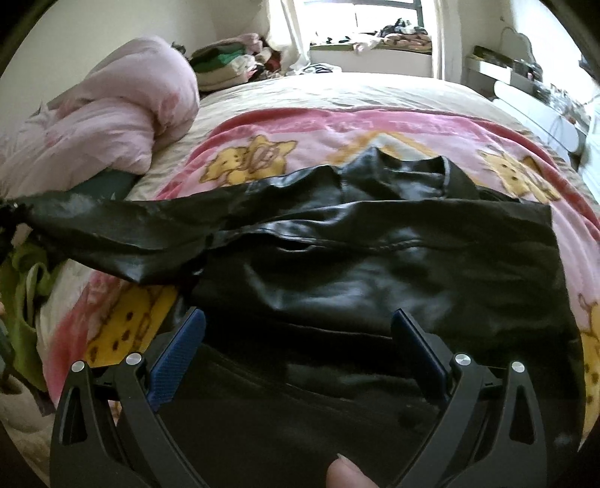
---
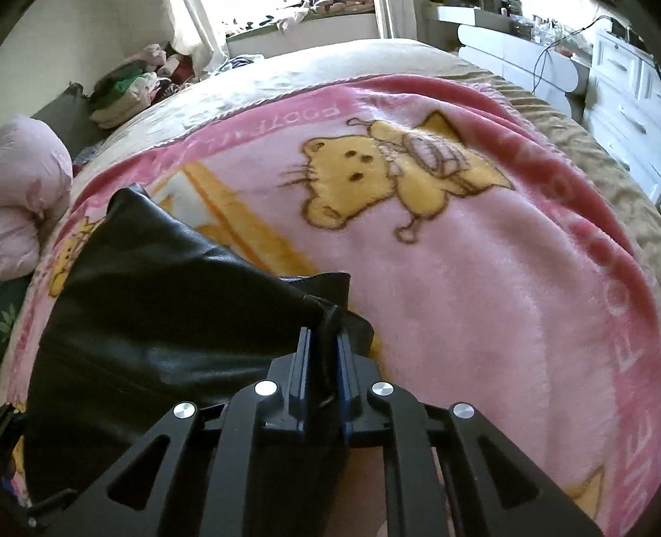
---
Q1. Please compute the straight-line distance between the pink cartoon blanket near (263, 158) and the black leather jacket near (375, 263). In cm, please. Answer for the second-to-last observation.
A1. Approximately 30.7 cm

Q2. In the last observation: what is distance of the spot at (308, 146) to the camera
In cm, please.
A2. Approximately 29.7 cm

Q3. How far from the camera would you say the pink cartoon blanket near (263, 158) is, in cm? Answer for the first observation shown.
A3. Approximately 41.0 cm

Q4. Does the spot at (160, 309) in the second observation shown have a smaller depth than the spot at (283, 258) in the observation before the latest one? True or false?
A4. True

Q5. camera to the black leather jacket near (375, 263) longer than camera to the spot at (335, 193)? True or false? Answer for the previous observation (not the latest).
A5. False

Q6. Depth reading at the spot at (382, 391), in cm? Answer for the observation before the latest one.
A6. Approximately 13.5 cm

